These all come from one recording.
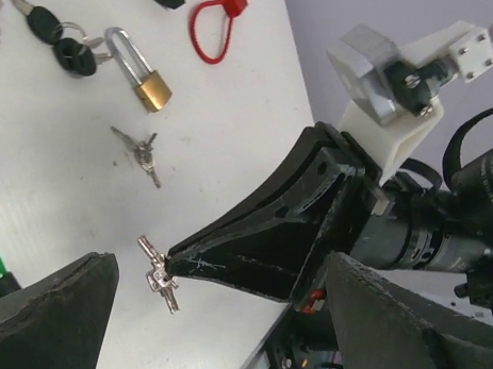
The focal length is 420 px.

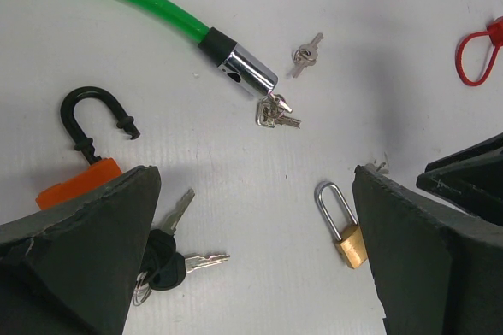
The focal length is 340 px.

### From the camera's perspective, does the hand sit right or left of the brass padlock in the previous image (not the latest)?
right

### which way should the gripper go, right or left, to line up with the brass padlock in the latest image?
right

